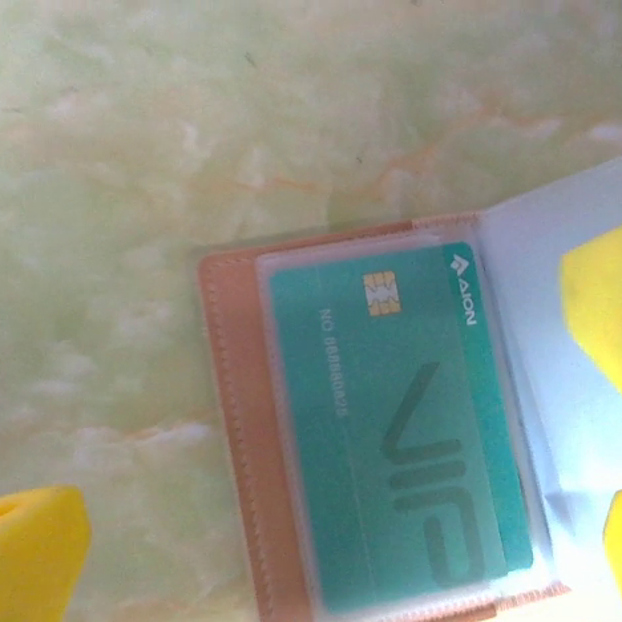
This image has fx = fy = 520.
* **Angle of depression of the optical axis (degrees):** 82
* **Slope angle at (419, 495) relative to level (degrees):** 3
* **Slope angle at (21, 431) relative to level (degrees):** 0
